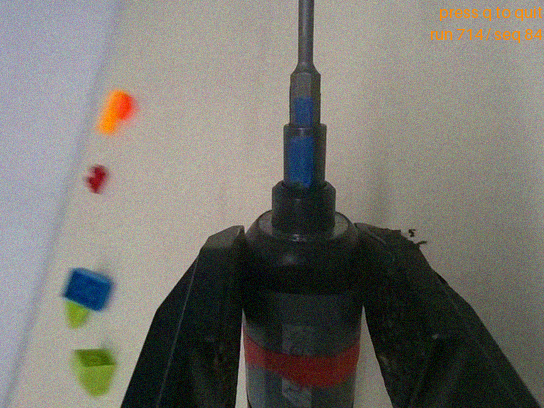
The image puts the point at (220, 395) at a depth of 6.5 cm.
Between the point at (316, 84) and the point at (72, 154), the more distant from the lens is the point at (72, 154).
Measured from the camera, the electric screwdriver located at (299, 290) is 7.9 cm away.
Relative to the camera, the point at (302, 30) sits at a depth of 7.6 cm.
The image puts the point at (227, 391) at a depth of 6.7 cm.
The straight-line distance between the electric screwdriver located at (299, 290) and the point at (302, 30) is 6.0 cm.
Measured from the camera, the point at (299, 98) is 7.8 cm away.
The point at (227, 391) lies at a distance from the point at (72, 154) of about 57.8 cm.
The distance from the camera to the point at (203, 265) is 7.4 cm.
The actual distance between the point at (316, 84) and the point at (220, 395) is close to 6.9 cm.
